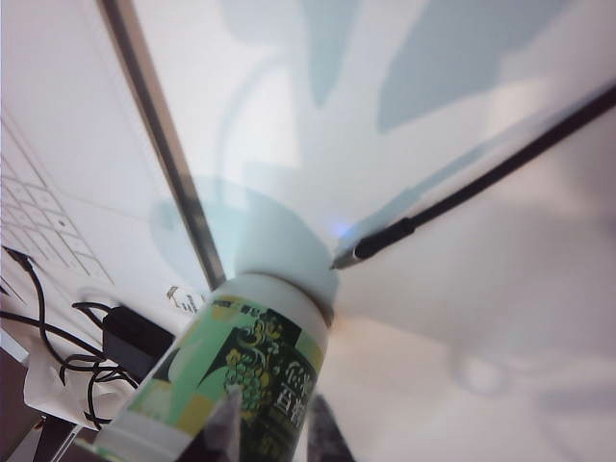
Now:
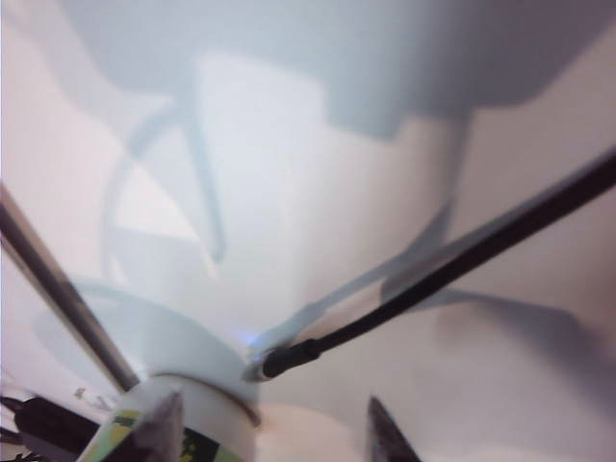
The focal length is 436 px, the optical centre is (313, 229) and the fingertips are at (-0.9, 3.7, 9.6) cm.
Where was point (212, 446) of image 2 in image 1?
[296, 329]
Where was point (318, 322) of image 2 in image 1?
[410, 209]
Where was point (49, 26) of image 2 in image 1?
out of view
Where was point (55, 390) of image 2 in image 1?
[147, 291]
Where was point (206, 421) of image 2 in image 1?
[290, 309]
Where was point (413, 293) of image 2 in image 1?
[519, 156]
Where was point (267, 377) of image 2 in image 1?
[359, 259]
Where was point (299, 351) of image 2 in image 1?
[395, 229]
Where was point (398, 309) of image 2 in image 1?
[503, 173]
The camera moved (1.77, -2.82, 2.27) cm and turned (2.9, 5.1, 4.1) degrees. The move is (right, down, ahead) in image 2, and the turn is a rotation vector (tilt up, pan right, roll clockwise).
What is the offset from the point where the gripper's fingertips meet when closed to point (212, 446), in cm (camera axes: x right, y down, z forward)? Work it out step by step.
In image 1: (296, 329)
Lens distortion: small
Without the rotation = (296, 329) rotated by (-2.9, -5.1, -4.1) degrees = (265, 356)
Shift in y = 356 − 446 = -90 px
Pixels from centre = 356 − 229 = 127 px
Depth = (focal length × move down − pixels from centre × move ahead) / shift = (436 × (-2.82) − 127 × 2.27) / (-90) = (-1229.52 − 288.29) / (-90) = -1517.81 / (-90) = 16.9 cm
Right of the camera = (x − centre x) × depth / focal length = (212 − 313) × 16.9 / 436 = -3.9 cm
Down from the camera = (y − centre y) × depth / focal length = (446 − 229) × 16.9 / 436 = 8.4 cm
From the fingertips = (right, down, depth) − fingertips = (-3.9, 8.4, 16.9) − (-0.9, 3.7, 9.6) = (-3.0, 4.7, 7.3) cm
Between the fingers? no
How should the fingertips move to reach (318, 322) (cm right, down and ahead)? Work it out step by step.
In image 1: (410, 209)
Lens distortion: small
Without the rotation = (410, 209) rotated by (-2.9, -5.1, -4.1) degrees = (369, 226)
Shift in y = 226 − 322 = -96 px
Pixels from centre = 226 − 229 = -3 px
Depth = (focal length × move down − pixels from centre × move ahead) / shift = (436 × (-2.82) − (-3) × 2.27) / (-96) = (-1229.52 − (-6.81)) / (-96) = -1222.71 / (-96) = 12.7 cm
Right of the camera = (x − centre x) × depth / focal length = (318 − 313) × 12.7 / 436 = 0.1 cm
Down from the camera = (y − centre y) × depth / focal length = (322 − 229) × 12.7 / 436 = 2.7 cm
From the fingertips = (right, down, depth) − fingertips = (0.1, 2.7, 12.7) − (-0.9, 3.7, 9.6) = (1.0, -1.0, 3.1) cm
Between the fingers? no
